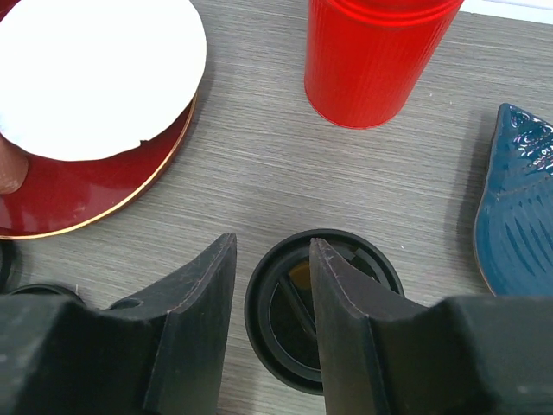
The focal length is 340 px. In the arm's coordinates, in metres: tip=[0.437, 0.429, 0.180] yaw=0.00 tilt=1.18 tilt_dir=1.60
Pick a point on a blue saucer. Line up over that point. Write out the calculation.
Blue saucer: at (513, 224)
Going straight down, the gripper lands at: (276, 259)
Gap right in the image ≈ 0.194 m
Gap up in the image ≈ 0.045 m
Image right, in the arm's axes = (cos(yaw), sin(yaw)) = (cos(0.00), sin(0.00)) = (1.000, 0.000)
Image up, in the arm's axes = (-sin(yaw), cos(yaw)) = (0.000, 1.000)
Move = gap right × image right + gap up × image up = 0.194 × (1.000, 0.000) + 0.045 × (0.000, 1.000) = (0.194, 0.045) m
Target = tip + move = (0.437, 0.429) + (0.194, 0.045) = (0.631, 0.474) m
Length of the move = √(0.194² + 0.045²) = 0.199 m
Lined up to begin with (within 0.02 m)? 0.199 ≥ 0.02, so no
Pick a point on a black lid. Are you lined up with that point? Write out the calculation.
Black lid: at (279, 313)
Going straight down, the gripper lands at: (276, 259)
Gap right in the image ≈ 0.002 m
Gap up in the image ≈ -0.027 m
Image right, in the arm's axes = (cos(yaw), sin(yaw)) = (cos(0.00), sin(0.00)) = (1.000, 0.000)
Image up, in the arm's axes = (-sin(yaw), cos(yaw)) = (0.000, 1.000)
Move = gap right × image right + gap up × image up = 0.002 × (1.000, 0.000) + (-0.027) × (0.000, 1.000) = (0.002, -0.027) m
Target = tip + move = (0.437, 0.429) + (0.002, -0.027) = (0.439, 0.402) m
Length of the move = √(0.002² + (-0.027)²) = 0.027 m
Lined up (within 0.02 m)? 0.027 ≥ 0.02, so no
